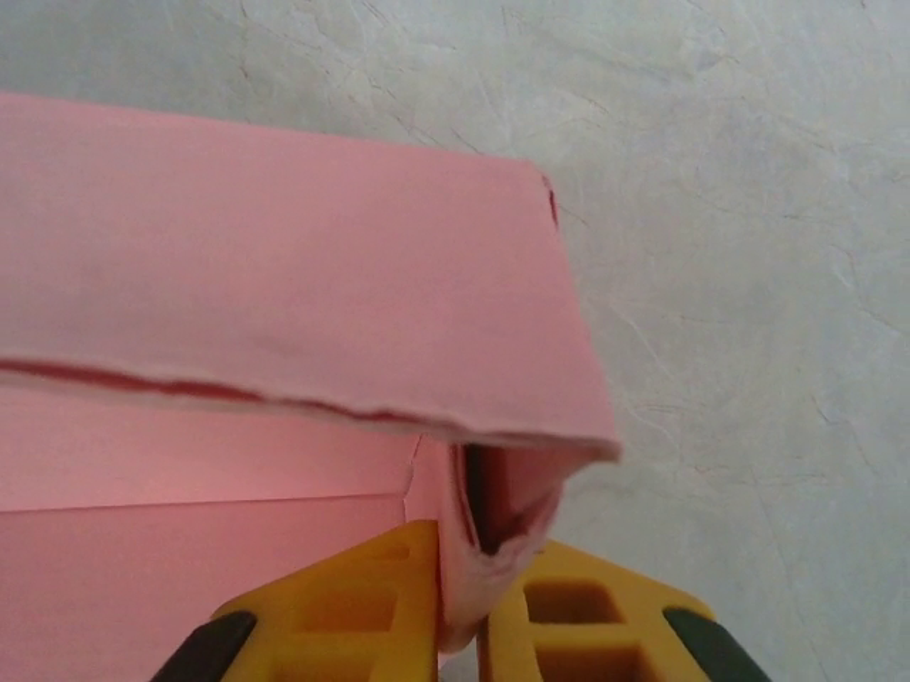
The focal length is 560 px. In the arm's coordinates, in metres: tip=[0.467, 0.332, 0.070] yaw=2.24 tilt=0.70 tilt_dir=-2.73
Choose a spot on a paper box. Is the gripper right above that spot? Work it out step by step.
Paper box: pixel (266, 330)
Where the gripper would land: (414, 522)
Gap right in the image ≈ -0.027 m
Gap up in the image ≈ 0.028 m
Image right, in the arm's axes = (cos(yaw), sin(yaw)) = (cos(2.24), sin(2.24)) = (-0.620, 0.784)
Image up, in the arm's axes = (-sin(yaw), cos(yaw)) = (-0.784, -0.620)
Move = gap right · image right + gap up · image up = -0.027 · (-0.620, 0.784) + 0.028 · (-0.784, -0.620) = (-0.005, -0.039) m
Goal = tip + move = (0.467, 0.332) + (-0.005, -0.039) = (0.462, 0.293) m
Distance to move = √((-0.005)² + (-0.039)²) = 0.039 m
Lined up (within 0.02 m)? 0.039 ≥ 0.02, so no
